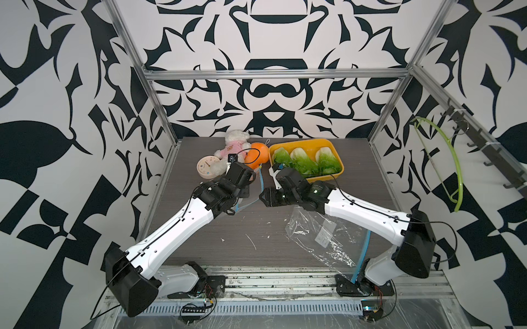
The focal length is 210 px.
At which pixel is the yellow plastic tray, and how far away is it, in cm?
(316, 158), 108.2 cm
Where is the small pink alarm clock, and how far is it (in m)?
(204, 170), 1.051 m
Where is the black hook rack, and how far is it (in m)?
(519, 181), 0.514 m
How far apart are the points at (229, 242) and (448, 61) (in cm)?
108.6
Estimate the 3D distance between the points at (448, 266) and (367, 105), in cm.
78.4
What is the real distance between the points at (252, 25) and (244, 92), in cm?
30.3
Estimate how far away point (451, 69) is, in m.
0.75
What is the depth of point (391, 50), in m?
0.89
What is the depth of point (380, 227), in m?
0.46
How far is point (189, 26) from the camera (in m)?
0.81
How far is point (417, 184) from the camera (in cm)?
91.5
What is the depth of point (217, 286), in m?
0.75
